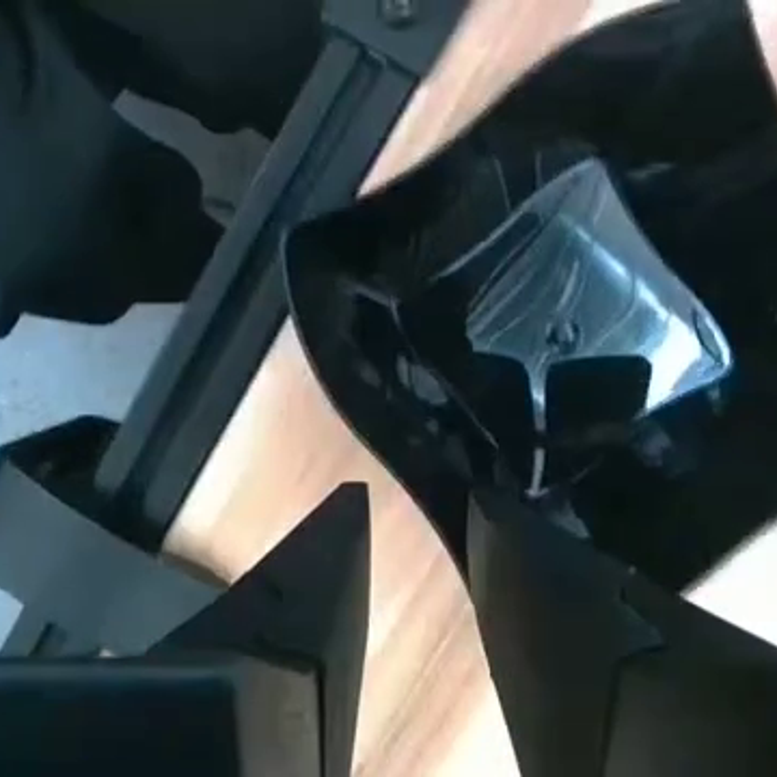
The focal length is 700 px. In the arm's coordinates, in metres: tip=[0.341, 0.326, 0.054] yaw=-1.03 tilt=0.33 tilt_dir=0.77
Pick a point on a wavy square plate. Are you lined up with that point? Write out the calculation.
Wavy square plate: pixel (635, 324)
Going straight down, the gripper lands at: (417, 479)
Gap right in the picture ≈ 0.042 m
Gap up in the picture ≈ 0.032 m
Picture right, in the arm's axes = (cos(yaw), sin(yaw)) = (cos(-1.03), sin(-1.03)) = (0.515, -0.857)
Picture up, in the arm's axes = (-sin(yaw), cos(yaw)) = (0.857, 0.515)
Move = gap right × picture right + gap up × picture up = 0.042 × (0.515, -0.857) + 0.032 × (0.857, 0.515) = (0.049, -0.020) m
Goal = tip + move = (0.341, 0.326) + (0.049, -0.020) = (0.390, 0.306) m
Length of the move = √(0.049² + (-0.020)²) = 0.053 m
Lined up (within 0.02 m)? 0.053 ≥ 0.02, so no
